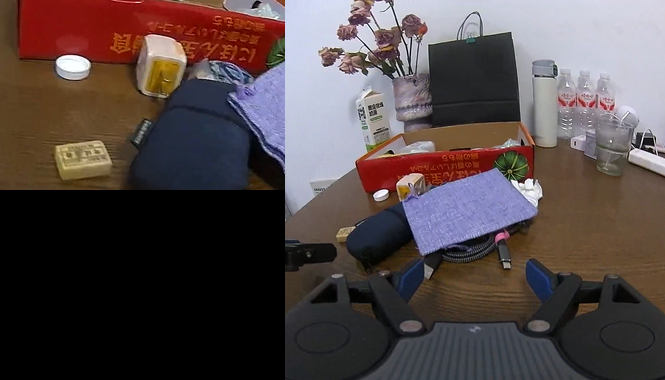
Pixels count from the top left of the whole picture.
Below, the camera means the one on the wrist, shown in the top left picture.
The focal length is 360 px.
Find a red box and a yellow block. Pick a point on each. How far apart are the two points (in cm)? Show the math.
Red box: pixel (165, 34), depth ~ 32.5 cm
Yellow block: pixel (82, 160), depth ~ 21.4 cm
Offset across the image ~ 12.0 cm
Depth offset = 32.5 - 21.4 = 11.1 cm
Straight-line distance = sqrt(offset across the image**2 + depth offset**2) = sqrt(12.0**2 + 11.1**2) = 16.3 cm
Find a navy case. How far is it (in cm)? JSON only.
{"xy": [191, 154], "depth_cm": 20.2}
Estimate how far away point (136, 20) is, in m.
0.31
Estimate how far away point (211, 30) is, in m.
0.33
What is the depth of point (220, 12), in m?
0.32
